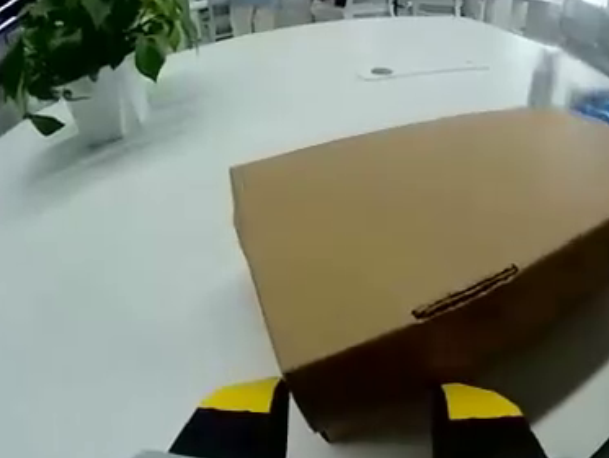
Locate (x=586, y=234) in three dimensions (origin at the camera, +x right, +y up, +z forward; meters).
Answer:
(0.111, -0.003, 0.103)

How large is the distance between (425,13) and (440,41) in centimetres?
261.5

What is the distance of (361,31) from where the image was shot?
83.6 cm

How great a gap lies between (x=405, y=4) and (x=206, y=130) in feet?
11.363

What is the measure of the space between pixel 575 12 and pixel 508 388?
15.795ft

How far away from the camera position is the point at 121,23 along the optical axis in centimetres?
37.8

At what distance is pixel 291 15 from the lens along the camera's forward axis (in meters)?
2.560

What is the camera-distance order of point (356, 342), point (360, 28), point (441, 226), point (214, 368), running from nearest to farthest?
1. point (356, 342)
2. point (441, 226)
3. point (214, 368)
4. point (360, 28)

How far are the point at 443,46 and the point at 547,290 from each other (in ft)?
2.567

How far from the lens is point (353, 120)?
17.21 inches

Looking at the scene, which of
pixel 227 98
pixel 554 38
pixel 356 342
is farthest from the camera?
pixel 554 38

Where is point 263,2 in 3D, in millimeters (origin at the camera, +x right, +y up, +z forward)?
(-395, 1761, 2281)

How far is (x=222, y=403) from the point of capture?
9.3 centimetres

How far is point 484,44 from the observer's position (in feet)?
2.369

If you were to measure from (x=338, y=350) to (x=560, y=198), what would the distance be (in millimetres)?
118

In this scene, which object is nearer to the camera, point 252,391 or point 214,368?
point 252,391

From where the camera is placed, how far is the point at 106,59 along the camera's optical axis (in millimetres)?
392

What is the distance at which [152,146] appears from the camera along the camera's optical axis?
46.1 centimetres

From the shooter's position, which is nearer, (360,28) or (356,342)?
(356,342)

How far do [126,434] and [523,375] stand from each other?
268 millimetres

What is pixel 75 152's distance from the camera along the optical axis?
51.0cm

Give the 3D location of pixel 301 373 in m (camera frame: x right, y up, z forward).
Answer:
(-0.002, -0.038, 0.086)

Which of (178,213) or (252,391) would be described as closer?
(252,391)
